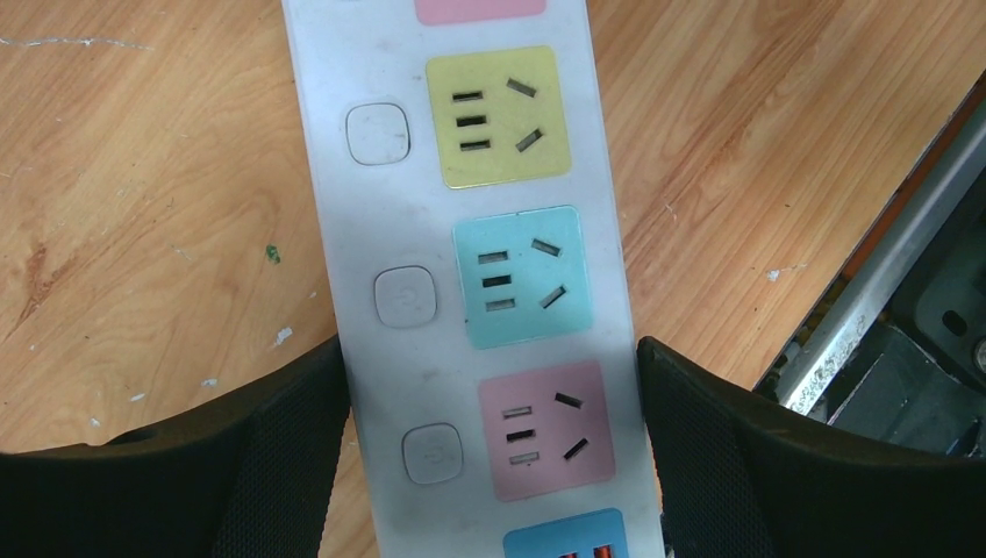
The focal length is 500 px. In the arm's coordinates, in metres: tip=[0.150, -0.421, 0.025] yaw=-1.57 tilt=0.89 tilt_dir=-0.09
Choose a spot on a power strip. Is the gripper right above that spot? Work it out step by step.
Power strip: pixel (450, 87)
Spot straight below the gripper: (499, 346)
Error right in the image ≈ -0.016 m
Error up in the image ≈ 0.067 m
Image right, in the arm's axes = (cos(yaw), sin(yaw)) = (cos(-1.57), sin(-1.57)) = (0.001, -1.000)
Image up, in the arm's axes = (-sin(yaw), cos(yaw)) = (1.000, 0.001)
Move = error right × image right + error up × image up = -0.016 × (0.001, -1.000) + 0.067 × (1.000, 0.001) = (0.067, 0.016) m
New position = tip + move = (0.150, -0.421) + (0.067, 0.016) = (0.217, -0.405) m
Distance to move = √(0.067² + 0.016²) = 0.069 m
Lined up (within 0.02 m)? 0.069 ≥ 0.02, so no
